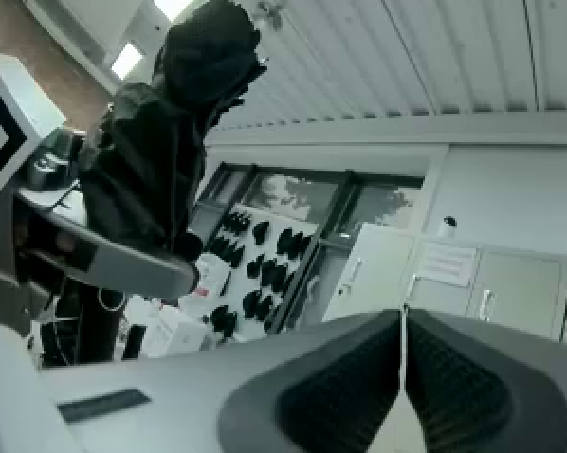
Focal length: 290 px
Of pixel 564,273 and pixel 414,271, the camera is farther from pixel 414,271.
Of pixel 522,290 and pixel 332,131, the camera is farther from pixel 332,131.
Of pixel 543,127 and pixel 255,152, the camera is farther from pixel 255,152.
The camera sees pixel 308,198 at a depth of 118.1 in.
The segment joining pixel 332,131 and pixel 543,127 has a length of 69.6 in.
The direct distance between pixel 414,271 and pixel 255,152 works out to 114.6 in.
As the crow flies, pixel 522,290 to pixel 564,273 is 6.1 in.
